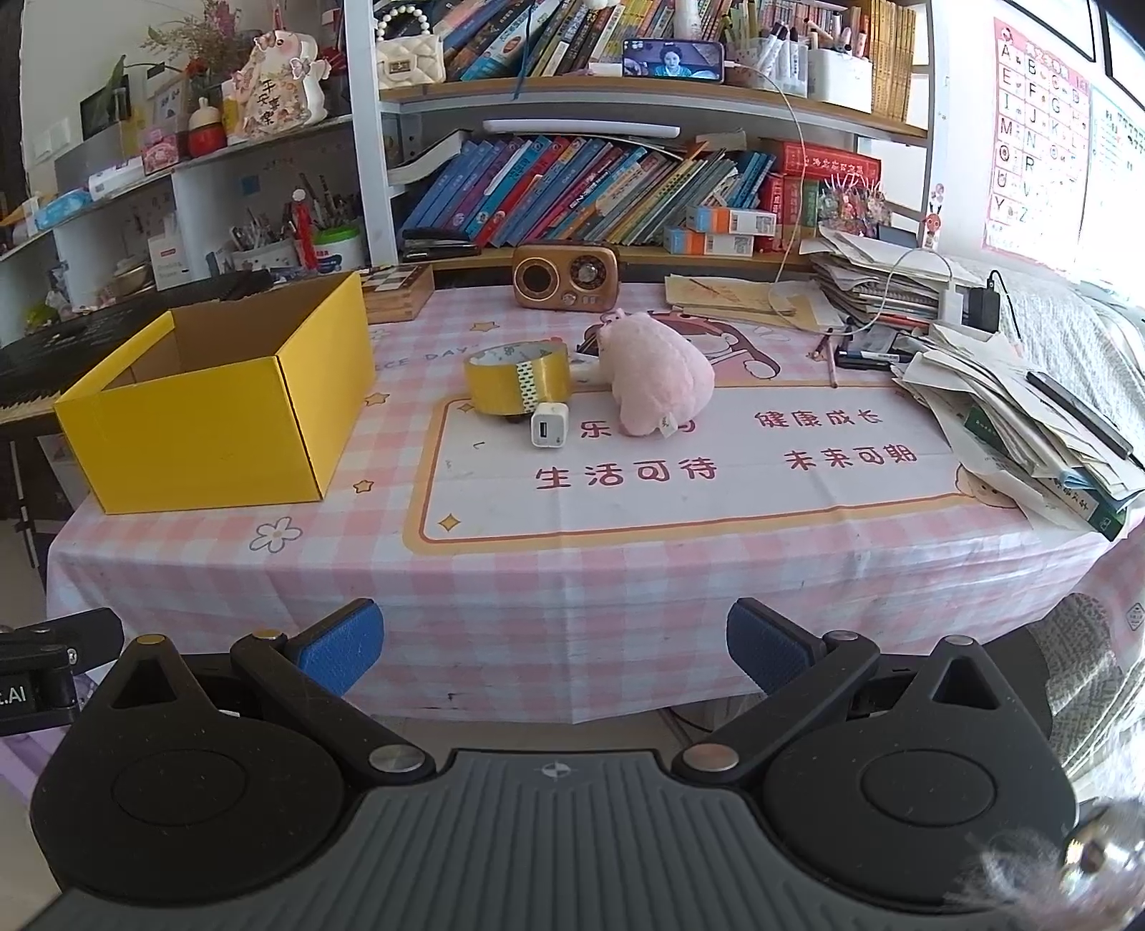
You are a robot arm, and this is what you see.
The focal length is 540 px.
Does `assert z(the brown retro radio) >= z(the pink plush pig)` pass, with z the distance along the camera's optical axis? yes
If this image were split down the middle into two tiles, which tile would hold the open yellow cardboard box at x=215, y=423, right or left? left
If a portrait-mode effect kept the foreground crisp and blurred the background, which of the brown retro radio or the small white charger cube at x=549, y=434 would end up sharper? the small white charger cube
